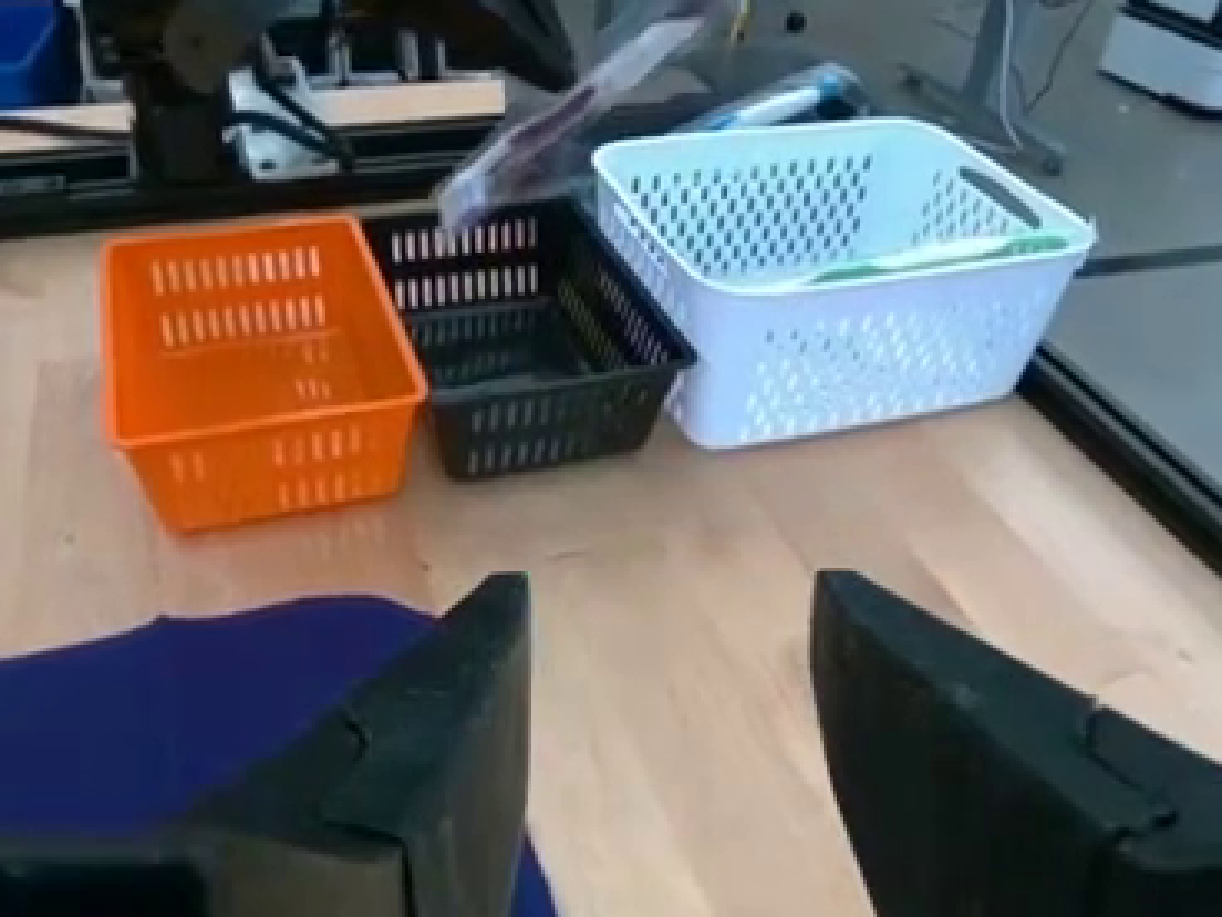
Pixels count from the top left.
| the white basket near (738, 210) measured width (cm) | 19.0 |
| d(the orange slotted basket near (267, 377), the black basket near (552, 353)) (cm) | 13.5 |
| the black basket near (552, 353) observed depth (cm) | 52.5 |
